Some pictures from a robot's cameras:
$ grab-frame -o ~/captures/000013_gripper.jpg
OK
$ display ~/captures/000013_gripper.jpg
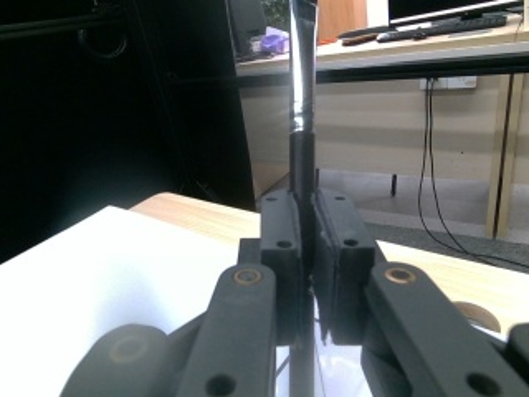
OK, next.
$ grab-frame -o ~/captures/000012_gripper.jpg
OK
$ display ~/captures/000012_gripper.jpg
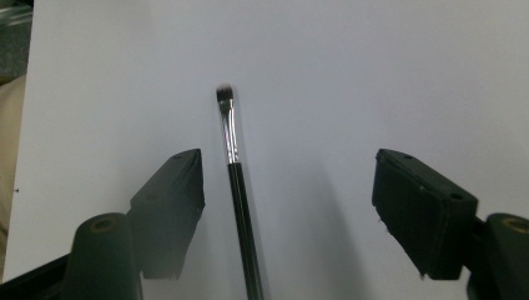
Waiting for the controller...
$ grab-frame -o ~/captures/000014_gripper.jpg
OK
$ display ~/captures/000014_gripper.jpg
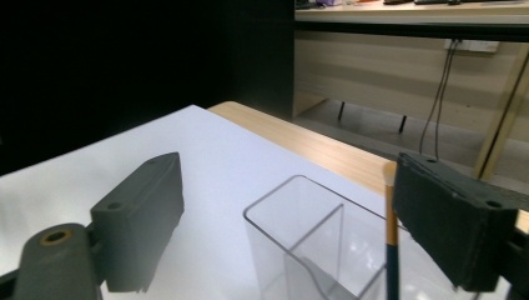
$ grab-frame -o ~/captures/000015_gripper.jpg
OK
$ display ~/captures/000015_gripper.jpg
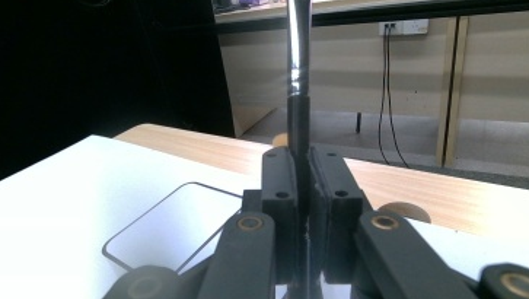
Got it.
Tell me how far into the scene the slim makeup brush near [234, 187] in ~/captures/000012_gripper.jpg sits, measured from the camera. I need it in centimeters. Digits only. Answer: 14
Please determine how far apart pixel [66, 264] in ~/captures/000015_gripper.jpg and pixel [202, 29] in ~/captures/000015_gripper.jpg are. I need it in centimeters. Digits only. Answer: 109
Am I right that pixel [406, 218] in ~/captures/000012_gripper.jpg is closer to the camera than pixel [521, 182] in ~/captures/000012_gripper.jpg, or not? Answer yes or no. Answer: yes
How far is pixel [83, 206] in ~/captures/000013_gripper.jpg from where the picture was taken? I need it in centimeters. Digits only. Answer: 133
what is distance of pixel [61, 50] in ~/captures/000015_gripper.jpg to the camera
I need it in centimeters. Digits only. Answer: 124
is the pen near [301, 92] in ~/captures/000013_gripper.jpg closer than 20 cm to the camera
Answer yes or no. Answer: yes
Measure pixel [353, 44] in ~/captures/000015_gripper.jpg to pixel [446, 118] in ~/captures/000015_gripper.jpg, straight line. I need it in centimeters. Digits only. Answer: 49
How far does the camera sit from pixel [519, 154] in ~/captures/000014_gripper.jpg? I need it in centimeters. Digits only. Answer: 137
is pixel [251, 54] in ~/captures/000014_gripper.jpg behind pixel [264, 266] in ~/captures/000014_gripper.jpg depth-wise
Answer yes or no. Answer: yes
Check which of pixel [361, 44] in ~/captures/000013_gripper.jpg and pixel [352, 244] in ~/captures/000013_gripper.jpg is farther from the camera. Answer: pixel [361, 44] in ~/captures/000013_gripper.jpg
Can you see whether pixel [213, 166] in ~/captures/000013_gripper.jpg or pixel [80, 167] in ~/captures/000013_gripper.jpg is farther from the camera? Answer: pixel [213, 166] in ~/captures/000013_gripper.jpg
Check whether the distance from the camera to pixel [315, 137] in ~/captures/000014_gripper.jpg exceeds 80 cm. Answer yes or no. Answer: no
